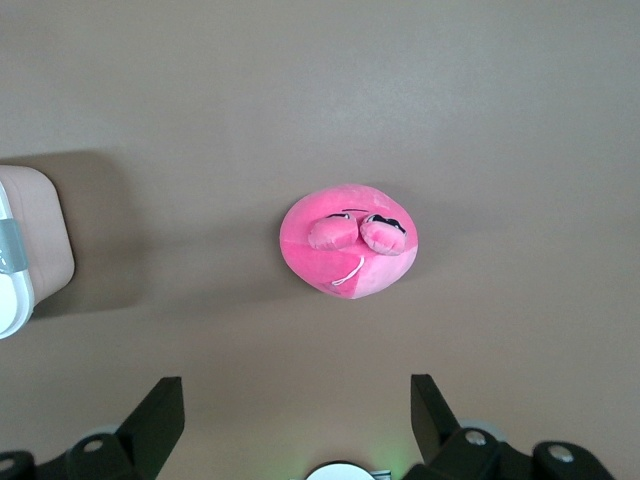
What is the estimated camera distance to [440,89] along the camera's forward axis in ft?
1.83

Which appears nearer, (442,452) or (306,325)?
(442,452)

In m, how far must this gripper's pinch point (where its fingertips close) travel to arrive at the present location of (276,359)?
0.51

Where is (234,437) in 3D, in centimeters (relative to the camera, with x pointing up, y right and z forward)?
(-35.1, -15.7, 68.8)

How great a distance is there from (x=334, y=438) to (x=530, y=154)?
0.57m

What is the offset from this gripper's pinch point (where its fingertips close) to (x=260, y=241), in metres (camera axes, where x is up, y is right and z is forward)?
(0.060, -0.087, 0.446)

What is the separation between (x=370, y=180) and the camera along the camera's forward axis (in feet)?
1.93

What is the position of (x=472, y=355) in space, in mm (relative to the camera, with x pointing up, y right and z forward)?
(-191, 252, 646)

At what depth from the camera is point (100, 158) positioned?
58.4 centimetres

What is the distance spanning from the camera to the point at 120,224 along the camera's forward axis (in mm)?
607

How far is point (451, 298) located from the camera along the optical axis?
0.63 meters

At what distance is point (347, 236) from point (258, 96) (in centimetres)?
28.0

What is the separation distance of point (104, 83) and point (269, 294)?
0.40 m

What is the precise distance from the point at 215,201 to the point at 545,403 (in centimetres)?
65.2

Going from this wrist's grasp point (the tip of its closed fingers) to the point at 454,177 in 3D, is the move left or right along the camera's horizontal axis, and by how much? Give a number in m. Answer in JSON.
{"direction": "right", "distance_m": 0.211}

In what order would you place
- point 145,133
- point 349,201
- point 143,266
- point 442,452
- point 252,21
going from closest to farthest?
point 442,452, point 349,201, point 252,21, point 145,133, point 143,266

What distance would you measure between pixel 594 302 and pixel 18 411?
1.00 metres

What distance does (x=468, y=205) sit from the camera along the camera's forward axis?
0.59 metres

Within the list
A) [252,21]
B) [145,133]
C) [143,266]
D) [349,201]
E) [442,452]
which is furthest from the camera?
[143,266]

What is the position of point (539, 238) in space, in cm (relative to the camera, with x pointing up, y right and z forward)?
(0.5, 34.0, 60.2)

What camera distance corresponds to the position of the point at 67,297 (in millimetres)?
634

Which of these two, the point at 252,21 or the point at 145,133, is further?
the point at 145,133

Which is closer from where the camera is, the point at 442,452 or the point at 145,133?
the point at 442,452

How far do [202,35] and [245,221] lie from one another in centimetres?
27.3

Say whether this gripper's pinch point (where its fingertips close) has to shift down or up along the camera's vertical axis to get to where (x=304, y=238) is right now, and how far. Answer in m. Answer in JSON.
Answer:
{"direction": "up", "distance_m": 0.064}

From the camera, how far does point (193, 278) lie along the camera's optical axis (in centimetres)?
62.4

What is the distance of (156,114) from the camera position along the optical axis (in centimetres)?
57.0
